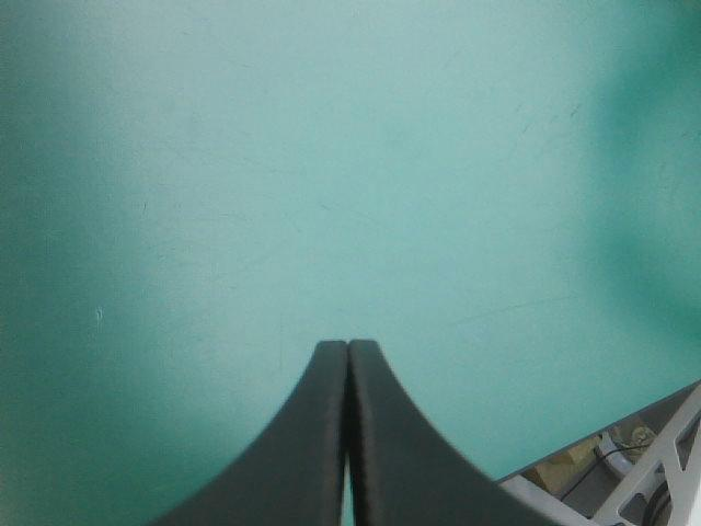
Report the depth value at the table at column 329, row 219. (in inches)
I'd estimate 14 in.
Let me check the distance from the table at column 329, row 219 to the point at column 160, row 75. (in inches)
Close to 6 in.
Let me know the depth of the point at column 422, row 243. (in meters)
It's about 0.37 m away.
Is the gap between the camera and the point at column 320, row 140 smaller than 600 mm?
yes
